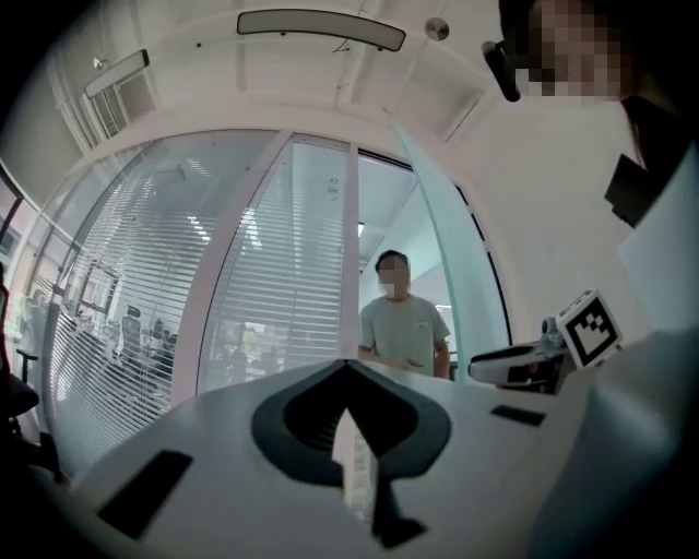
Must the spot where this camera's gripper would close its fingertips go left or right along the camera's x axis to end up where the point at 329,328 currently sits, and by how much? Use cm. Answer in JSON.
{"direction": "left", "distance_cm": 6.4}

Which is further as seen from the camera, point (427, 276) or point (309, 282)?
point (427, 276)

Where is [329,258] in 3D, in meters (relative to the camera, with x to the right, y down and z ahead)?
(-0.065, -0.075, 0.557)

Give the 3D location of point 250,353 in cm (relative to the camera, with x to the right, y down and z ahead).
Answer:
(-26.4, 19.9, 38.5)

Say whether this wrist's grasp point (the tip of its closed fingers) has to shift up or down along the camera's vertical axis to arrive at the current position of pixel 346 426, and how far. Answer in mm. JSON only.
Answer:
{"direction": "down", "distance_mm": 356}

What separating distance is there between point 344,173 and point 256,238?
0.572 meters

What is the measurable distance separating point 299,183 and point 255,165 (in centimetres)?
25.7

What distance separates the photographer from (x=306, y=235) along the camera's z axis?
22.33 inches

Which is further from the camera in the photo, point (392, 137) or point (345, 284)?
point (392, 137)

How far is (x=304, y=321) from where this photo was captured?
1.506ft

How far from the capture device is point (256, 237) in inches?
20.12

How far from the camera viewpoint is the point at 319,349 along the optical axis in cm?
44.0

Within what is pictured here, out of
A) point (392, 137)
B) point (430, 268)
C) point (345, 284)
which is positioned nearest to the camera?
point (345, 284)

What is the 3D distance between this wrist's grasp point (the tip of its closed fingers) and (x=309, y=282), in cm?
42.0

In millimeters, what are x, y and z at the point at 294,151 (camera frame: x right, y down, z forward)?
(-300, -719, 754)

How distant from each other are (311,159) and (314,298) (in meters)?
0.751

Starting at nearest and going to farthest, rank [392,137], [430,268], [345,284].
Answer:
[345,284] → [392,137] → [430,268]

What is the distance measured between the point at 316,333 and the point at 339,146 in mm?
1096

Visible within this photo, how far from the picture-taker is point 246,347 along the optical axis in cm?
38.6

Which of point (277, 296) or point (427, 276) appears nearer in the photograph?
point (277, 296)

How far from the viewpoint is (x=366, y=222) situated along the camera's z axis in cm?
327.8

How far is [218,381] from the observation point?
32.7 centimetres

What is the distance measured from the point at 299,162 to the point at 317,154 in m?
0.141

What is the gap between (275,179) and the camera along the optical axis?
0.631 metres

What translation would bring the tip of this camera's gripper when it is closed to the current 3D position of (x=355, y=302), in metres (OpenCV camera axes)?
(0.015, 0.019, 0.399)

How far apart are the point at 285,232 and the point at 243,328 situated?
34.6 centimetres

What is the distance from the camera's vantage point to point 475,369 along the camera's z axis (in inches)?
6.24
